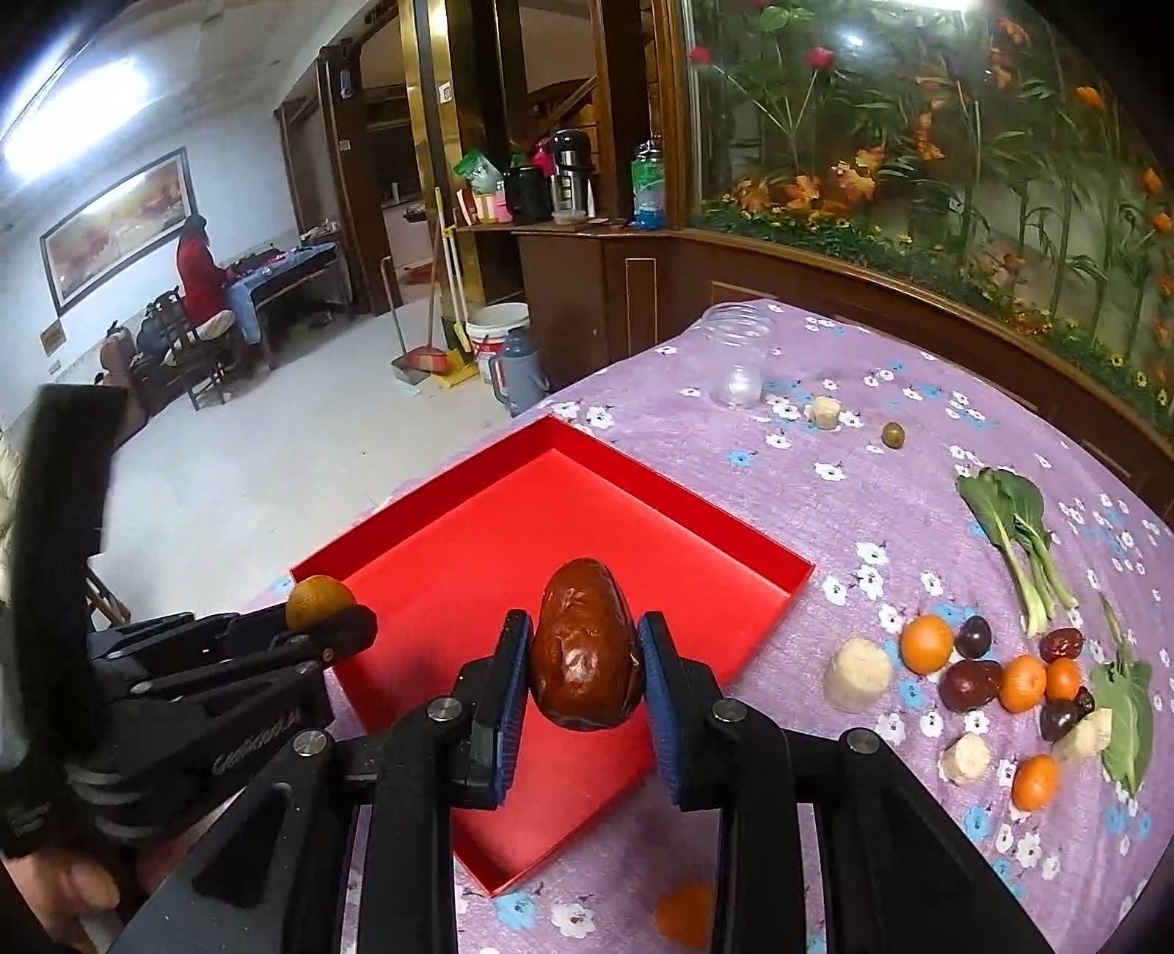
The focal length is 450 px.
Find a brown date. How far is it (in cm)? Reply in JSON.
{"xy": [585, 644], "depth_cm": 9.9}
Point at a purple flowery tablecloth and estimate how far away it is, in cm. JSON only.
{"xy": [918, 514], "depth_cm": 29.1}
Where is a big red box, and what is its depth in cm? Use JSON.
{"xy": [661, 544], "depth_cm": 29.5}
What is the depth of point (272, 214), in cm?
306.2
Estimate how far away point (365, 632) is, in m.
0.171
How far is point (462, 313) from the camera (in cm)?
199.7
